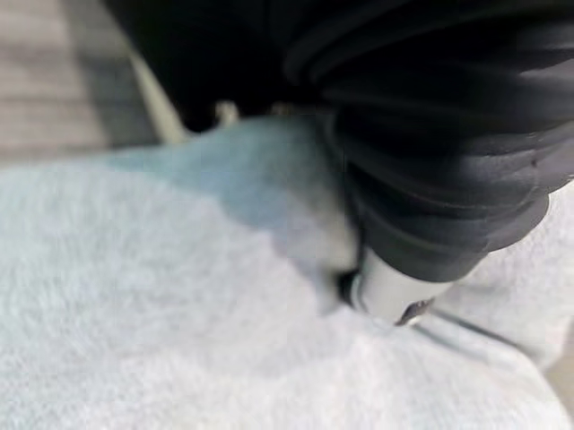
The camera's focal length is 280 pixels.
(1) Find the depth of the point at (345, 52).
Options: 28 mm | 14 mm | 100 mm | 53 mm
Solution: 53 mm
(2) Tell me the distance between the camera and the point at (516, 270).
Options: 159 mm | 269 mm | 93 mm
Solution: 93 mm
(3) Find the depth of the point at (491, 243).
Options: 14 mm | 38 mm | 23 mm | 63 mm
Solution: 63 mm
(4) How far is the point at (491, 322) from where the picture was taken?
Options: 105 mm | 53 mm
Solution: 105 mm
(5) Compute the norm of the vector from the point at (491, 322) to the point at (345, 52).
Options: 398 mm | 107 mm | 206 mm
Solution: 107 mm
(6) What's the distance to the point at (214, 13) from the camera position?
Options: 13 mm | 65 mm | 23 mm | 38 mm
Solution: 65 mm
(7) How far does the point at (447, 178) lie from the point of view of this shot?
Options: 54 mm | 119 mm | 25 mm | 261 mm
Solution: 54 mm
